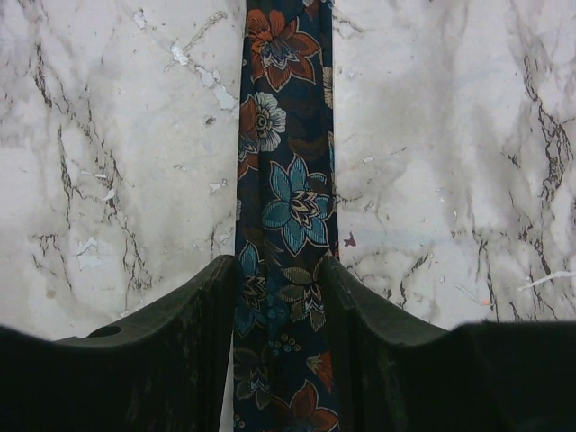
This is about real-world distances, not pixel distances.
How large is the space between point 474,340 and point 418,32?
0.167 meters

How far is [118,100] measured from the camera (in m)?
0.163

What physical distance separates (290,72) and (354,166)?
0.050 meters

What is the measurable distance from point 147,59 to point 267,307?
126 millimetres

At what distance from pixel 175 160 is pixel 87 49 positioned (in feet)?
0.220

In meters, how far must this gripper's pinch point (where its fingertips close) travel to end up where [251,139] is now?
0.054

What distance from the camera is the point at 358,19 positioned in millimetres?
162

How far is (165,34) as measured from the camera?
163 millimetres

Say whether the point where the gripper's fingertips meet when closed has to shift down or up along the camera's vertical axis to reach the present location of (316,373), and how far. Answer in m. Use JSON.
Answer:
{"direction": "down", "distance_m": 0.046}

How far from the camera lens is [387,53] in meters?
0.162

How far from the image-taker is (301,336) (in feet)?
0.484

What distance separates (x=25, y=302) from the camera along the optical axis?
164mm

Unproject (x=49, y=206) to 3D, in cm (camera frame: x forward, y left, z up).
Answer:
(16.4, 11.3, 0.6)

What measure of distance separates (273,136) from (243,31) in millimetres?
57

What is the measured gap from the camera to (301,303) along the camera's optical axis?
0.482ft

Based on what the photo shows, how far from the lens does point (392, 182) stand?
6.37 inches

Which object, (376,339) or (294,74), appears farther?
(294,74)

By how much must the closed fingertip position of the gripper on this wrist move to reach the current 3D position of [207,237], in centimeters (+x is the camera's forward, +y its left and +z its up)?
(1.4, 3.3, 1.1)

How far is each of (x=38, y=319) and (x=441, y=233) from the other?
0.631ft

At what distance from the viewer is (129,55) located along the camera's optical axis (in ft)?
0.534

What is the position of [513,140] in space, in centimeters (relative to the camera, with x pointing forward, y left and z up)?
(16.1, -10.3, 3.6)

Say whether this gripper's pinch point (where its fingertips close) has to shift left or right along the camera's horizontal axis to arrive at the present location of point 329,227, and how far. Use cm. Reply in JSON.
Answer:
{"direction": "right", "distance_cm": 2.2}

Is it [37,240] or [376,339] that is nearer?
[376,339]

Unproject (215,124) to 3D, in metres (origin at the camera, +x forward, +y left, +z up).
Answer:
(0.162, 0.035, 0.043)
